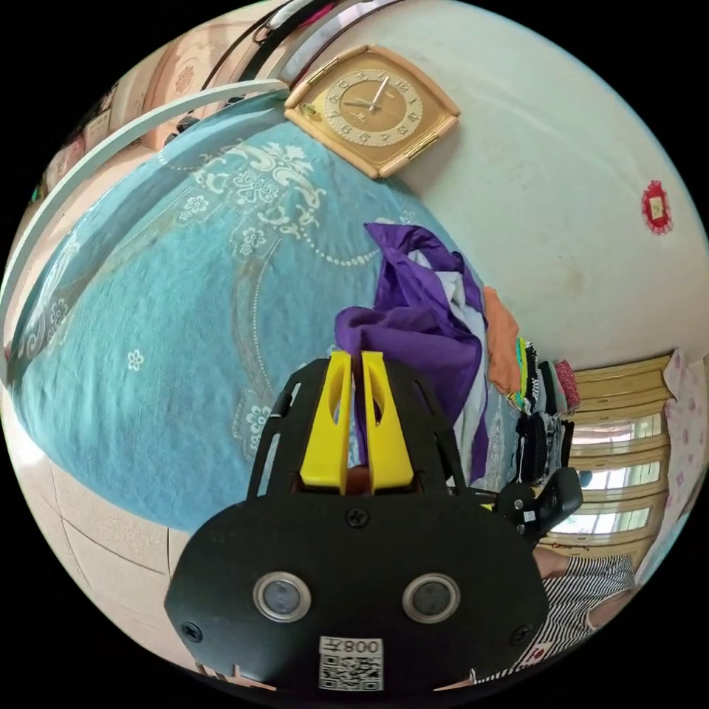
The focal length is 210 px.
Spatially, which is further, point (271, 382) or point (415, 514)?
point (271, 382)

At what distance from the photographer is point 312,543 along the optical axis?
0.040 meters

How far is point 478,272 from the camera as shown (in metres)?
0.871

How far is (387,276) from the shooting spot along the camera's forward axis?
1.435ft

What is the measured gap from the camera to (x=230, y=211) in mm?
252

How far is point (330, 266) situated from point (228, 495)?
40.6 centimetres

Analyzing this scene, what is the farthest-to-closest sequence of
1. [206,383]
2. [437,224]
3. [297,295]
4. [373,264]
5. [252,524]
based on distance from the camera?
1. [437,224]
2. [373,264]
3. [297,295]
4. [206,383]
5. [252,524]

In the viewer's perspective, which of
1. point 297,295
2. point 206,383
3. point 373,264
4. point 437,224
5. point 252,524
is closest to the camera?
point 252,524

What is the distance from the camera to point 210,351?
23.1 centimetres

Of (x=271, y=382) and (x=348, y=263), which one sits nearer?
(x=271, y=382)

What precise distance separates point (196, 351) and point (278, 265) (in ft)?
0.600

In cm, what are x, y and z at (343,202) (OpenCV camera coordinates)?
(-3.6, -37.9, 40.9)

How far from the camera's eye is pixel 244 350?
0.258 m

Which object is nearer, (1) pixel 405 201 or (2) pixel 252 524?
(2) pixel 252 524

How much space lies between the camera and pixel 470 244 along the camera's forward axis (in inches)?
29.72

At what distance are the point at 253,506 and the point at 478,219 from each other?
3.286 feet

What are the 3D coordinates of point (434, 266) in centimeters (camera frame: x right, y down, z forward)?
(21.7, -27.1, 53.0)

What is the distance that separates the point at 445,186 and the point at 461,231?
0.214m

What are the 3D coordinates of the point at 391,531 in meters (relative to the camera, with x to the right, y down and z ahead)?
(0.009, 0.045, 0.044)

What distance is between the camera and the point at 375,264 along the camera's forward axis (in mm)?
441

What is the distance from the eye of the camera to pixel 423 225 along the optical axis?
627 millimetres

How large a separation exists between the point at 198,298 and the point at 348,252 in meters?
0.298

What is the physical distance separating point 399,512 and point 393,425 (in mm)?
36
